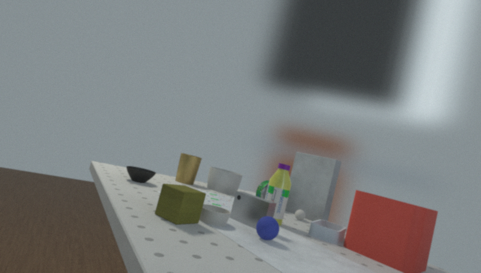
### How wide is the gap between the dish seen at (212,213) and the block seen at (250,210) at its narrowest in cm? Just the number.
4.9

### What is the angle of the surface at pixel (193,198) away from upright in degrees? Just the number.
0

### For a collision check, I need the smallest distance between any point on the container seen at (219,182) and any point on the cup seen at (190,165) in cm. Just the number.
4.0

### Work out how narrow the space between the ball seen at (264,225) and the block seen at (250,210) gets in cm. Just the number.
3.3

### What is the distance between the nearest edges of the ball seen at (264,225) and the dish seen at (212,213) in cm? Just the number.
5.7

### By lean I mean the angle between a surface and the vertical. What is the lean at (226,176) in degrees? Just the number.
2

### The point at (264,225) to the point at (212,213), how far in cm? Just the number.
9.8

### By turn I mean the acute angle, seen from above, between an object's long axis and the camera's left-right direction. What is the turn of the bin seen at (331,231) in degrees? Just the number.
61

